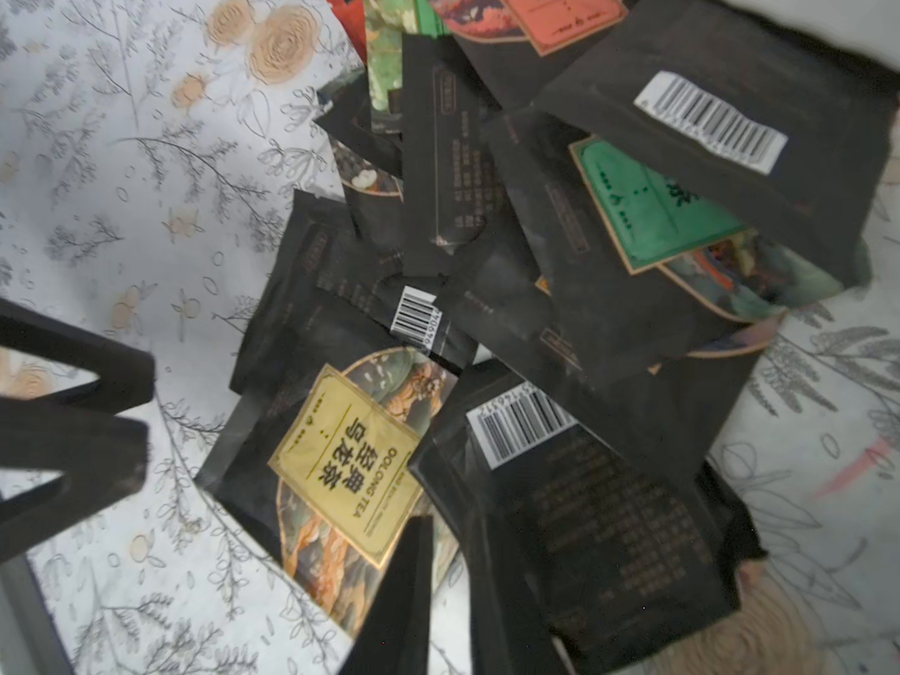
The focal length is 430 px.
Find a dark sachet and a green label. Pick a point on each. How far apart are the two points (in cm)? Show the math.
Dark sachet: at (758, 115), depth: about 11.1 cm
Green label: at (661, 221), depth: about 11.0 cm
Gap in the image plane: about 3.7 cm
Depth gap = 11.1 - 11.0 = 0.1 cm
Straight-line distance = sqrt(gap in the image plane^2 + depth gap^2) = sqrt(3.7^2 + 0.1^2) = 3.7 cm
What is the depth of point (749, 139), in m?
0.107
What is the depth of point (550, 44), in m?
0.137
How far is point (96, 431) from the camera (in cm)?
10.6
